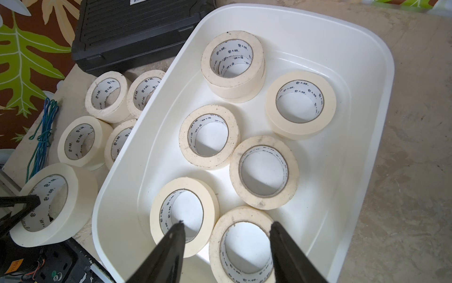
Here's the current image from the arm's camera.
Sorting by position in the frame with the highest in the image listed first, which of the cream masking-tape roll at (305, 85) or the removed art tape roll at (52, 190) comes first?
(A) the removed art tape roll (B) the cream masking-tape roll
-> (B) the cream masking-tape roll
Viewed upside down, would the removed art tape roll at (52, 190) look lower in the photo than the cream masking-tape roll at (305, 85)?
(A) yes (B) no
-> (B) no
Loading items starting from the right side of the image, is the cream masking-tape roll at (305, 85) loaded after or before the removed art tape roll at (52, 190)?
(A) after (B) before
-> (B) before
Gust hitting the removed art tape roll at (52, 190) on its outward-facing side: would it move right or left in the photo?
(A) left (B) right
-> (B) right
